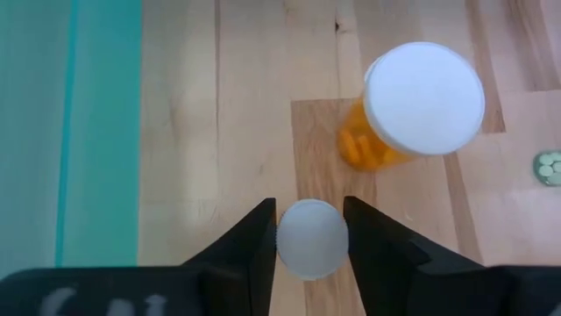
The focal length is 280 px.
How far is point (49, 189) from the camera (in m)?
0.15
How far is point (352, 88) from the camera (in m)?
0.18
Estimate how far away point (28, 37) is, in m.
0.17
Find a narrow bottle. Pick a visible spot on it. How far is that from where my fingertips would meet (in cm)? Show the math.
Where the fingertips would meet: pixel (309, 210), depth ~ 11.0 cm
Narrow bottle: pixel (311, 238), depth ~ 9.3 cm
Ahead = object depth - fingertip depth = 9.3 - 11.0 = -1.7 cm
Right of the fingertips ~ -0.1 cm
Down from the fingertips ~ 0.6 cm
Straight-line distance = sqrt(ahead**2 + right**2 + down**2) = sqrt((-1.7)**2 + (-0.1)**2 + 0.6**2) = 1.8 cm
